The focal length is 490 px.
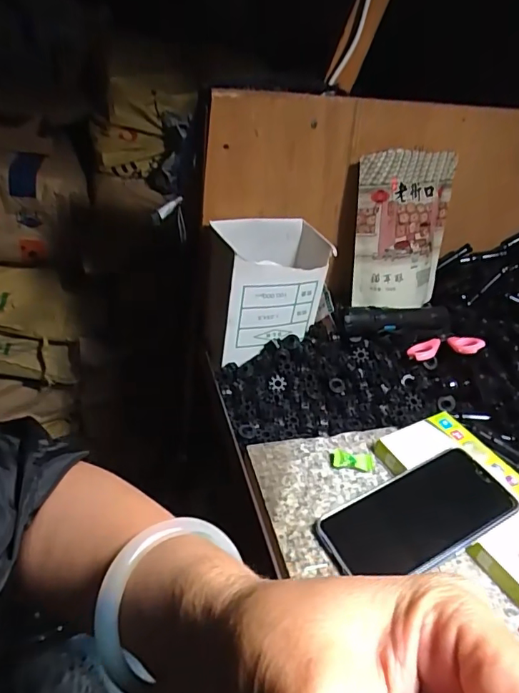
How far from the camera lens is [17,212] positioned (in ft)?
2.956

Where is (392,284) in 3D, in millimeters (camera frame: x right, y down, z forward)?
(166, -77, 613)

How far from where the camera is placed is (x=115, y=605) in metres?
0.196

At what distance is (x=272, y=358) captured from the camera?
1.883 feet

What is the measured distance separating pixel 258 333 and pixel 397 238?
0.671 feet

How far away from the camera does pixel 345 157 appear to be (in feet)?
1.886

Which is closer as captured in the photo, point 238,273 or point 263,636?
point 263,636

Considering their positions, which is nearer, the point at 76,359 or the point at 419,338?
the point at 419,338

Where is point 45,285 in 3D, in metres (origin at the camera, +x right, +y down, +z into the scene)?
(-0.446, -0.127, 1.022)

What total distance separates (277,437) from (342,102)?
1.202 ft

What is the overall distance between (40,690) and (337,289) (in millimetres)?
519

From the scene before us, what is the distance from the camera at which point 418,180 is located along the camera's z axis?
588 millimetres

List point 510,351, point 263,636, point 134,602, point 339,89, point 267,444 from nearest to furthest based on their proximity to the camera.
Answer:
point 263,636
point 134,602
point 267,444
point 339,89
point 510,351

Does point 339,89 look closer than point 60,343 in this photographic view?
Yes

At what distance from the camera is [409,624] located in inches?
5.04

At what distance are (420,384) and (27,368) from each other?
2.926 feet

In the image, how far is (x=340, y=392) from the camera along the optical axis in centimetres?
56.5

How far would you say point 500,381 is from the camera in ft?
1.899

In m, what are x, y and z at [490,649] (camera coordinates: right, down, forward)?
(0.053, 0.070, 0.114)

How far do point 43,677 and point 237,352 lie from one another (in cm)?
35.5

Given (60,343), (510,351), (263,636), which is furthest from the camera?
(60,343)

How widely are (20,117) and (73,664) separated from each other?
0.889m

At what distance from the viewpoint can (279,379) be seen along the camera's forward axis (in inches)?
21.90
